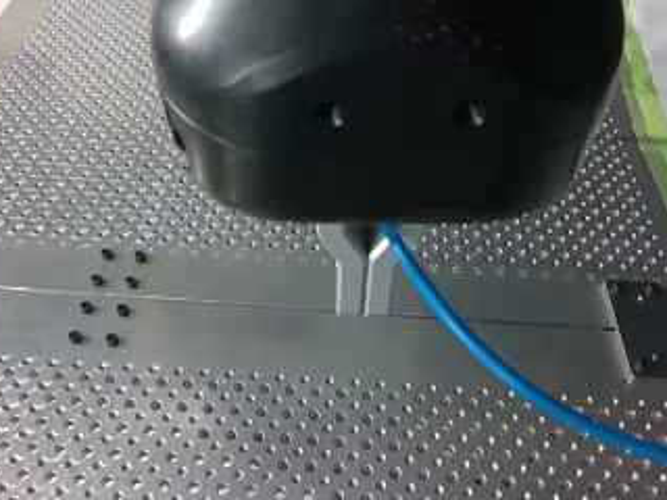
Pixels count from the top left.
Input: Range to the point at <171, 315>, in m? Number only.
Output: 0.529
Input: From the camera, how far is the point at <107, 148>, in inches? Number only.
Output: 26.3
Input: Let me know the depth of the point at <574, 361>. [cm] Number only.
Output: 51.6
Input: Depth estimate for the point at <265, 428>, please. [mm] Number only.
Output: 465
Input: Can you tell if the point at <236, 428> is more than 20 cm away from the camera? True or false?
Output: True.
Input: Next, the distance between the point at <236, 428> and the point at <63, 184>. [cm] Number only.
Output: 32.5
